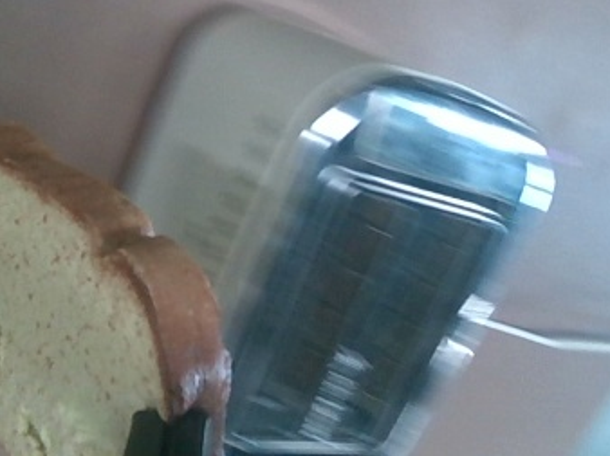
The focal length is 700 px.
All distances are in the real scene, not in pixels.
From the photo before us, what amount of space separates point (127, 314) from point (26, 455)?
80 millimetres

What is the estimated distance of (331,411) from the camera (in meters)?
0.388

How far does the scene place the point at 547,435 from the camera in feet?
2.848

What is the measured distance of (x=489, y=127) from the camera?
34.6 centimetres

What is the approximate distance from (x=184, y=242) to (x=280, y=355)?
7.8 centimetres

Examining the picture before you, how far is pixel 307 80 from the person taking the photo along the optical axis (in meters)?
0.318

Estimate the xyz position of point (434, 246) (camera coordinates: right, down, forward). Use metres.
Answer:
(0.065, 0.009, 0.368)

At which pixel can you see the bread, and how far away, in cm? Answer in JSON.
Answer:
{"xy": [74, 316], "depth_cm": 17.3}

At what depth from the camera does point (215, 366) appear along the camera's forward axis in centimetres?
15.7

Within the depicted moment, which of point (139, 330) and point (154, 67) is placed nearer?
point (139, 330)

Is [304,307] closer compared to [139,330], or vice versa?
[139,330]

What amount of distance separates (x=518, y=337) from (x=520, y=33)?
1.074ft

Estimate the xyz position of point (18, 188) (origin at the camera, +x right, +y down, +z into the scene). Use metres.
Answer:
(-0.082, -0.011, 0.192)

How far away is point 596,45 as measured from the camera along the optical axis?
621 millimetres

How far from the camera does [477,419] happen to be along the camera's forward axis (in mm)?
786

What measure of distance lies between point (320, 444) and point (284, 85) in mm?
198

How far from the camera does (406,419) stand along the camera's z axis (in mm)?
421
